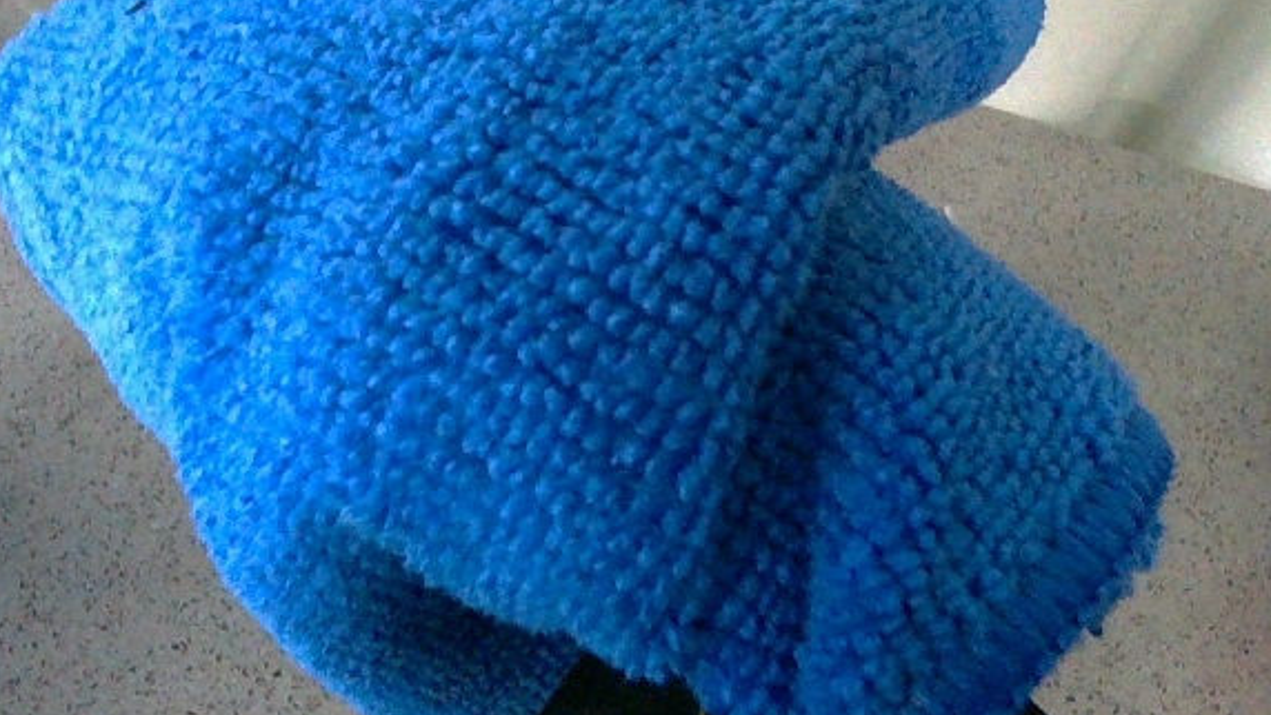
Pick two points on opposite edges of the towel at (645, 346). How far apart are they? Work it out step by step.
Actual span ≈ 9.1 cm
Opposite edges: (94, 346), (1096, 346)
Span in the image = 1096 - 94 = 1002 px
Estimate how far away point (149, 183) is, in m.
0.078
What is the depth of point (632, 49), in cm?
7.2
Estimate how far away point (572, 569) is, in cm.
6.2
